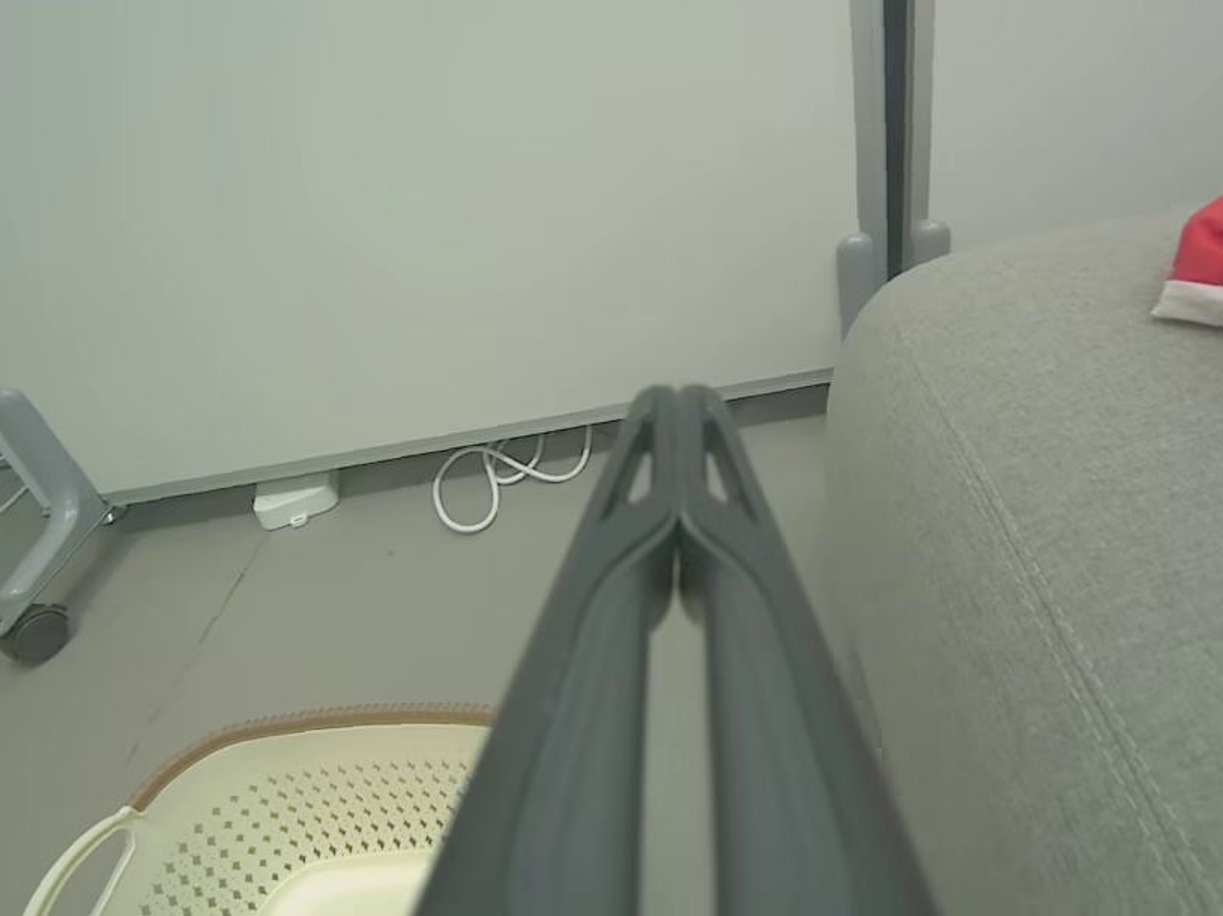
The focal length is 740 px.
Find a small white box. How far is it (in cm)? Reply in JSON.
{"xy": [299, 497], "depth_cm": 90.4}
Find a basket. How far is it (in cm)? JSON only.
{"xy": [286, 823], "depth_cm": 51.5}
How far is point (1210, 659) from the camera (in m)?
0.214
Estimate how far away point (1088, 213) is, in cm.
76.9
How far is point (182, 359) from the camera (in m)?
0.795
